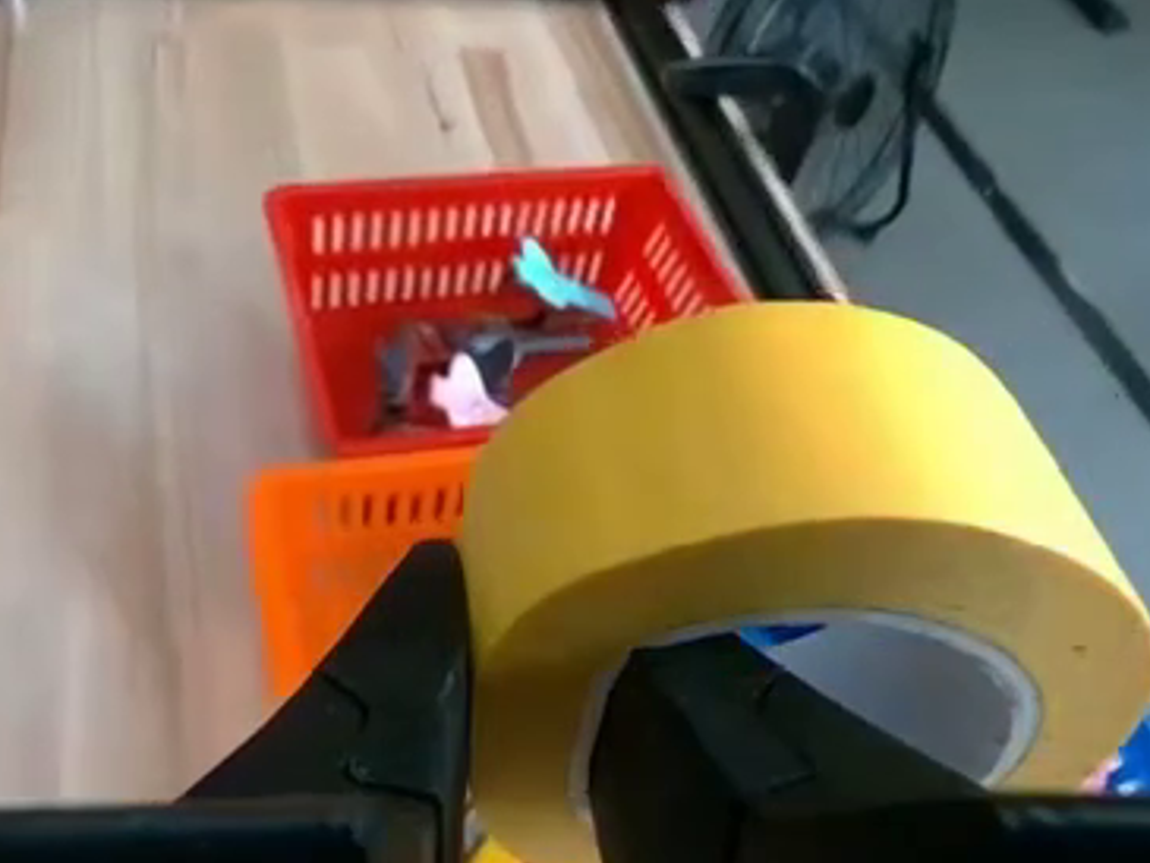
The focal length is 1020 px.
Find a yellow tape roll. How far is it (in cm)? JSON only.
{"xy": [811, 549], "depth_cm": 7.2}
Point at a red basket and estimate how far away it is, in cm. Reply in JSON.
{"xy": [477, 266], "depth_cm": 38.8}
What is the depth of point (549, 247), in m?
0.394
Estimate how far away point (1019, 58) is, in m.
2.452
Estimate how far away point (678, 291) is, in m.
0.373
